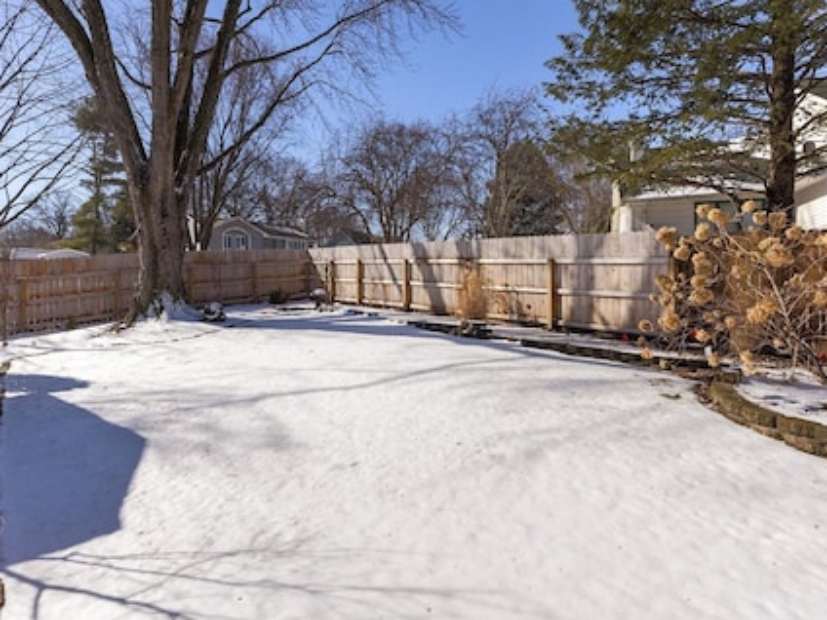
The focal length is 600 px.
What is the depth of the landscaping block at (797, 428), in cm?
419.5
